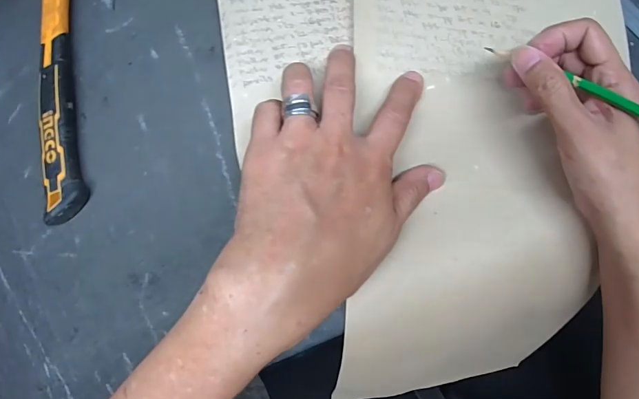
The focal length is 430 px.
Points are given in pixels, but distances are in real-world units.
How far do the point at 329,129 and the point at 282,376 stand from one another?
1.061 feet

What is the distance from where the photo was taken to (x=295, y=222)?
0.20 metres

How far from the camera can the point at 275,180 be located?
0.717ft

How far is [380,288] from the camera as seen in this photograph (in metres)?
0.27

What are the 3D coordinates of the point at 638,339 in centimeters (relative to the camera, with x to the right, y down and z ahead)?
(22.5, 8.1, 22.3)

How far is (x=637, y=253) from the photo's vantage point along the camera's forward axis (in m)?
0.20

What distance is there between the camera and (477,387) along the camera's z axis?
15.53 inches

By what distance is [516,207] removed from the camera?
0.27 meters

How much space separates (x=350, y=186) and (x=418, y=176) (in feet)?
0.20

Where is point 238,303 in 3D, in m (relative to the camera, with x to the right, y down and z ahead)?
(-0.037, 0.048, 0.190)

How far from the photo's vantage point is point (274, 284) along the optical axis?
18.9 centimetres

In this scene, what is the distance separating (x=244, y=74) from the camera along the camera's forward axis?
296 millimetres

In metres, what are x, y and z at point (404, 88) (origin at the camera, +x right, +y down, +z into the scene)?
(0.054, -0.074, 0.267)

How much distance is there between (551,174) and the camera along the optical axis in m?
0.27
